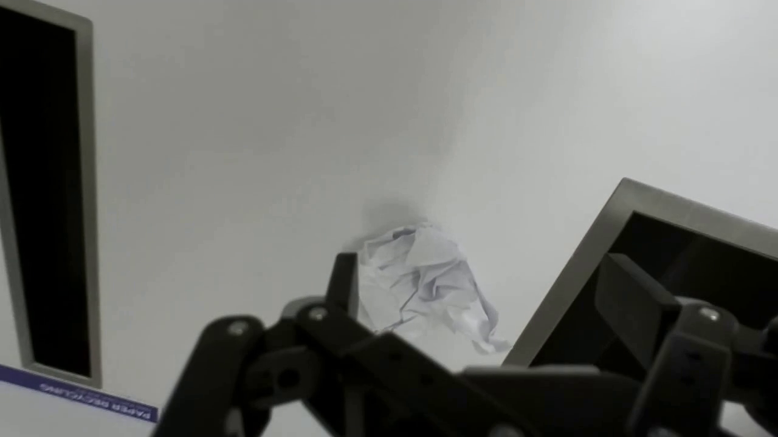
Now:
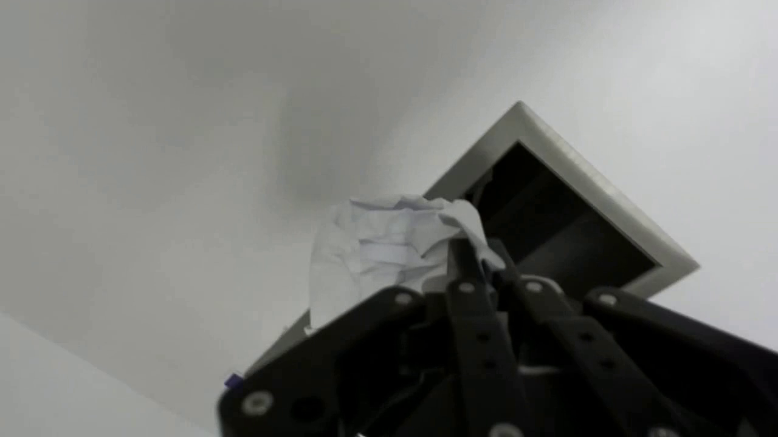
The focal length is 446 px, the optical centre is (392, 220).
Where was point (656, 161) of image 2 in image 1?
out of view
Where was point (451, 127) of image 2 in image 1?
[566, 221]
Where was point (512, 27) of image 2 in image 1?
[601, 123]
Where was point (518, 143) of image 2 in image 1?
[635, 213]
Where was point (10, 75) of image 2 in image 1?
[159, 303]
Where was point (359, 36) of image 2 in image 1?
[455, 177]
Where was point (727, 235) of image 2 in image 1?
out of view
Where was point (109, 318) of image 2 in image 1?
out of view
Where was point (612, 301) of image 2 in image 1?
on the gripper
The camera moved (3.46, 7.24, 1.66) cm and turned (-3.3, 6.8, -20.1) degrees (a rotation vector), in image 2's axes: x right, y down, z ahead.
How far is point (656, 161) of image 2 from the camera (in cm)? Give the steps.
In image 1: out of view, so can't triangulate
Depth ≈ 25.7 cm
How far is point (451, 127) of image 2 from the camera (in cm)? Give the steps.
In image 1: (566, 221)
Lens distortion: small
With the camera's turn undone = (566, 221) rotated by (3.3, -6.8, 20.1) degrees = (502, 245)
Shift in y = 245 - 127 = 118 px
Pixels from centre = 245 - 220 = 25 px
Depth = (focal length × move down - pixels from centre × move ahead) / shift = (446 × 7.24 - 25 × 1.66) / 118 = (3229.04 - 41.5) / 118 = 3187.54 / 118 = 27.0 cm
